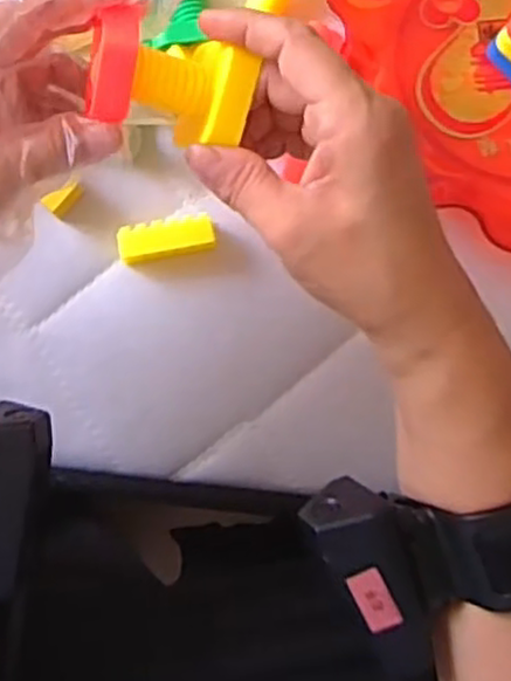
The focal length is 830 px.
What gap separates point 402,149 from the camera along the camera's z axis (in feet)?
0.899

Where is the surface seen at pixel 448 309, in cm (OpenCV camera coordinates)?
(6.5, -1.1, 29.1)

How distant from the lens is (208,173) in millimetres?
297

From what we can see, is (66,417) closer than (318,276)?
No

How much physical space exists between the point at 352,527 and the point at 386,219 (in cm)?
11.3

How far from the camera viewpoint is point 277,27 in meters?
0.274

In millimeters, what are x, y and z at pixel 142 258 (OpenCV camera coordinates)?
(-57, -41, 409)

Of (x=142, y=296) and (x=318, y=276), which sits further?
(x=142, y=296)

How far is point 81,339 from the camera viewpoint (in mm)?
415

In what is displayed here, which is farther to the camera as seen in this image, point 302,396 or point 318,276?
point 302,396

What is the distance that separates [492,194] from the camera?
1.407ft

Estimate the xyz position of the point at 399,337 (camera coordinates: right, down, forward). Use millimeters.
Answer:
(48, -2, 293)

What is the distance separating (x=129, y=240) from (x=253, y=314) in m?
0.073

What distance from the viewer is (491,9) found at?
43.7 centimetres

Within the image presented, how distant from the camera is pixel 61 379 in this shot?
0.415 meters

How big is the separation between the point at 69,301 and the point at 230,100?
166 millimetres

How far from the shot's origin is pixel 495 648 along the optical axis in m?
0.326

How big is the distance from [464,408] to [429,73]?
21.3 cm

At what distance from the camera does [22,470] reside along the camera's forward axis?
12.08 inches

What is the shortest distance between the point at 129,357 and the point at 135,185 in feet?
0.289

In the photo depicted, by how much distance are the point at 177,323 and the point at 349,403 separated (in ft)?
0.305
